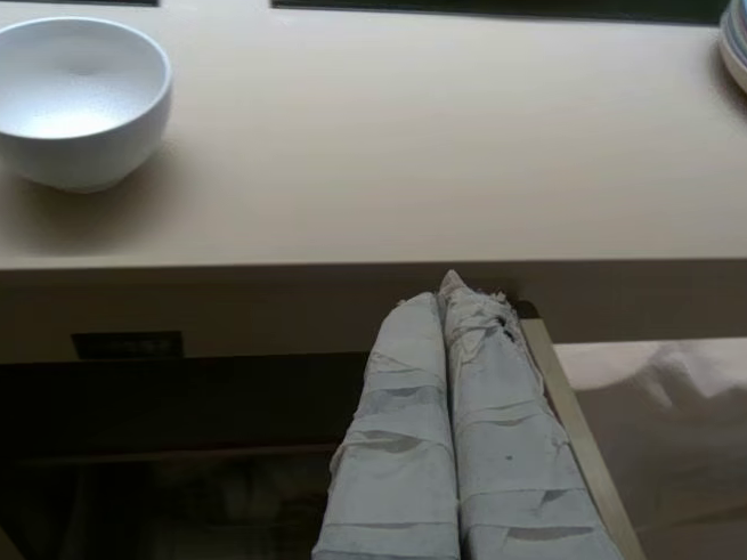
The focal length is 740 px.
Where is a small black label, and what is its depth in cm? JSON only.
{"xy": [126, 343], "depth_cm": 47.1}
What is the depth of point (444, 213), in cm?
46.0
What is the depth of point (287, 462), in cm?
98.4
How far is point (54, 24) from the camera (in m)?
0.43
